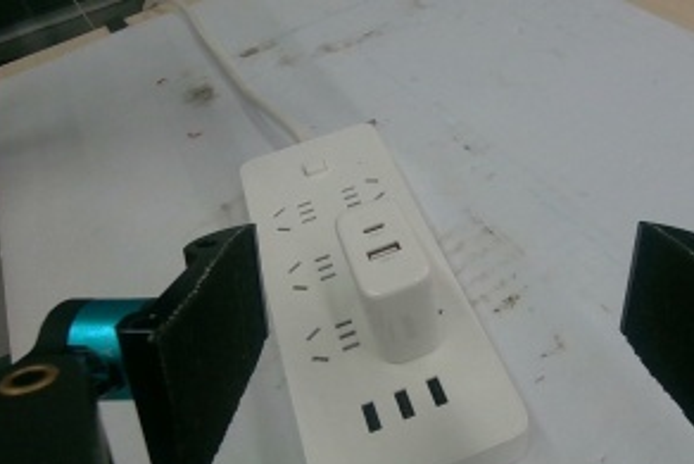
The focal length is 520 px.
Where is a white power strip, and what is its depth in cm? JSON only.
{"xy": [412, 424], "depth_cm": 20.1}
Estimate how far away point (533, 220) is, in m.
0.294
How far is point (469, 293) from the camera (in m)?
0.270
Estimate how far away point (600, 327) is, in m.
0.248
